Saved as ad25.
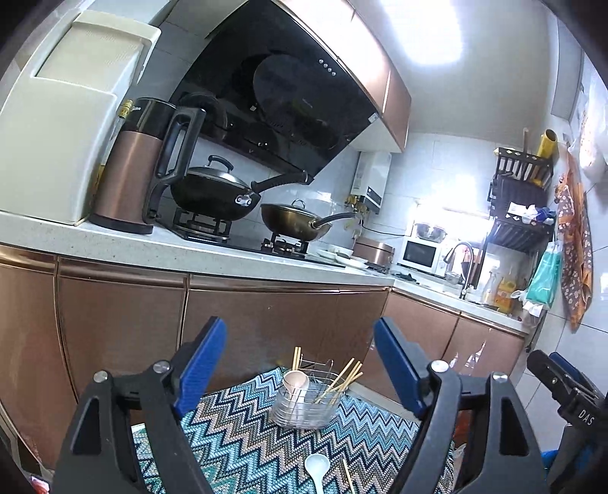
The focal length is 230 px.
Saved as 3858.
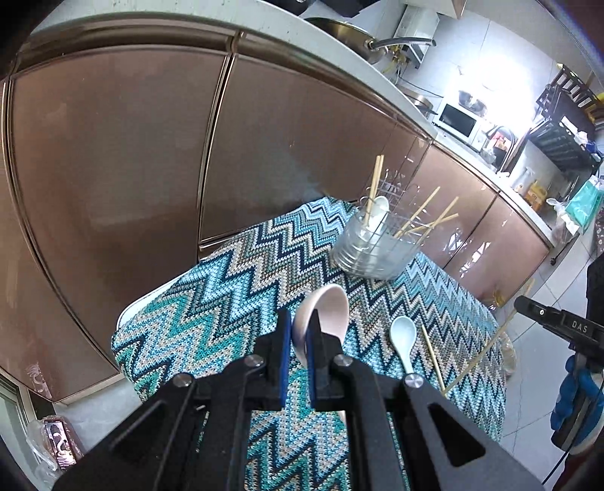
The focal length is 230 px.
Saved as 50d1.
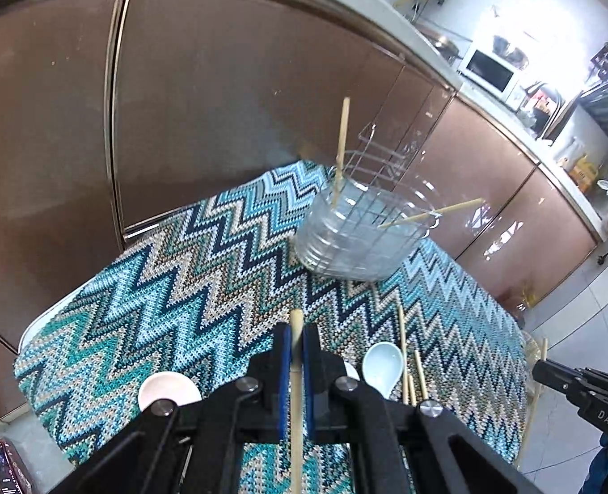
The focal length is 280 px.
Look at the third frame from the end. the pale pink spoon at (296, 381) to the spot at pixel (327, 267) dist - 427 millimeters
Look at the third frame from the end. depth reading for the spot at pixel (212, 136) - 831 millimeters
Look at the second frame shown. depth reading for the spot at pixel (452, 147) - 902 millimeters
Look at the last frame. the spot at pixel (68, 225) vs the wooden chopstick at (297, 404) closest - The wooden chopstick at (297, 404)
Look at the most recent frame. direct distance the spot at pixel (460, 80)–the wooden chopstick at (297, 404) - 1143 millimeters
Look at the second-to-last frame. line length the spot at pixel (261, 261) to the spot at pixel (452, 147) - 1155 millimeters
